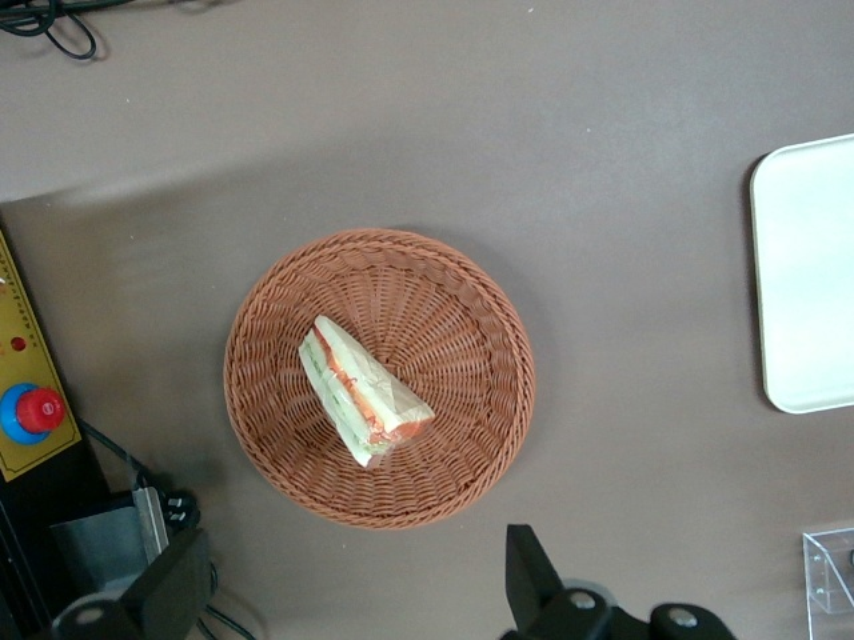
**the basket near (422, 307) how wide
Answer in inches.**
Roughly 11.5 inches

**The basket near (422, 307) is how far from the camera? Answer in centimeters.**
Roughly 51.0 centimeters

